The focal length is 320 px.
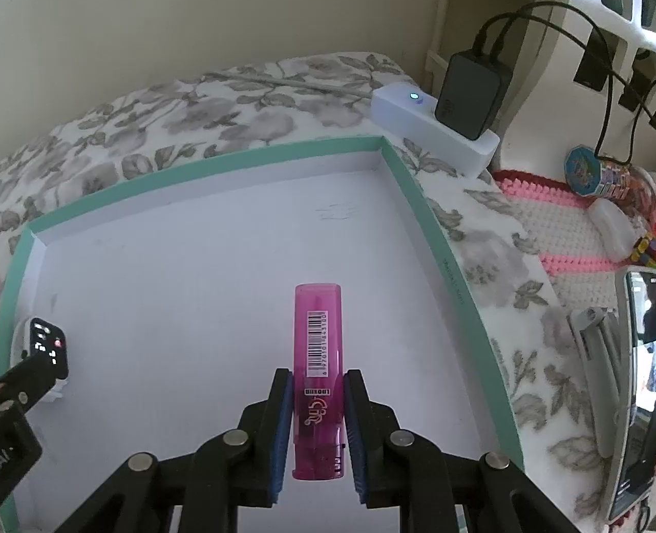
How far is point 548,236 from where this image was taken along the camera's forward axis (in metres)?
0.228

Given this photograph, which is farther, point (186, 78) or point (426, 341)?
point (186, 78)

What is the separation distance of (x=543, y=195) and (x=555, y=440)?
0.224 metres

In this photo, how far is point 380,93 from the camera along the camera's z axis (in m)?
0.249

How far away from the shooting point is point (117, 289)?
169 millimetres

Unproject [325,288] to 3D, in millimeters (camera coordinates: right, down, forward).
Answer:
(-1, 9, 128)

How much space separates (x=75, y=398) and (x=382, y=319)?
7.50 inches

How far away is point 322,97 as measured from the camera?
0.293 metres

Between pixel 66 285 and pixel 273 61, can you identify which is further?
pixel 273 61

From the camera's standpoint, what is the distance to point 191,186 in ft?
0.660

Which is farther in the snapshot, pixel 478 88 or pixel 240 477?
pixel 478 88

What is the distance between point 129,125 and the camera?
276 millimetres

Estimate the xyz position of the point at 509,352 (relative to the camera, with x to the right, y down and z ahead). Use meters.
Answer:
(0.109, 0.048, 0.160)

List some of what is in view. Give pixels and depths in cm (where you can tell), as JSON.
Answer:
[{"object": "pink translucent lighter", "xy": [317, 324], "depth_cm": 12.1}, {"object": "white power strip", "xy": [431, 135], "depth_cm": 23.8}, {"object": "watch", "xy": [45, 347], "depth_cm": 12.3}, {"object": "phone", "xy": [641, 381]}]

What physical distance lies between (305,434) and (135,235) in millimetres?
176

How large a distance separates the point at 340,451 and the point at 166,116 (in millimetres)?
341

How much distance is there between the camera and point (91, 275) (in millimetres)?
174

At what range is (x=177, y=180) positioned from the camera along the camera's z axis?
0.637 ft
